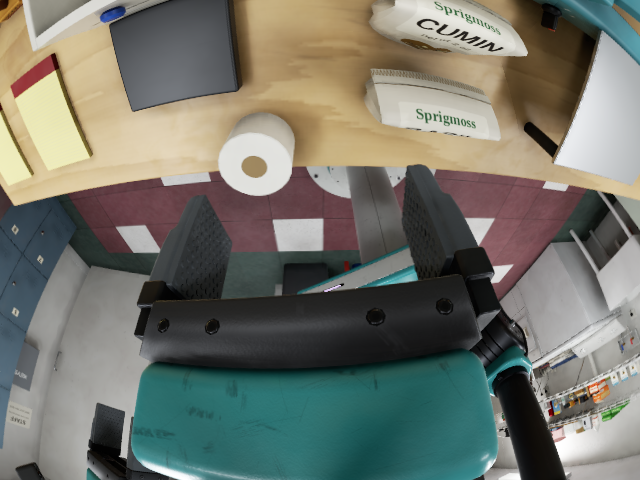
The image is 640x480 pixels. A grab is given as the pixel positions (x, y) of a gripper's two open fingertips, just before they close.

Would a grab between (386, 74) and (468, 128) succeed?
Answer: No

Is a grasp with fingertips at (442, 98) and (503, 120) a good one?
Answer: No

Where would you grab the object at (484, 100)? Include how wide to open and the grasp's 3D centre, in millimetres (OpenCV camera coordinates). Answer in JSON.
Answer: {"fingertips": [[431, 139], [454, 68]], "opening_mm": 65, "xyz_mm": [96, -106, 175]}

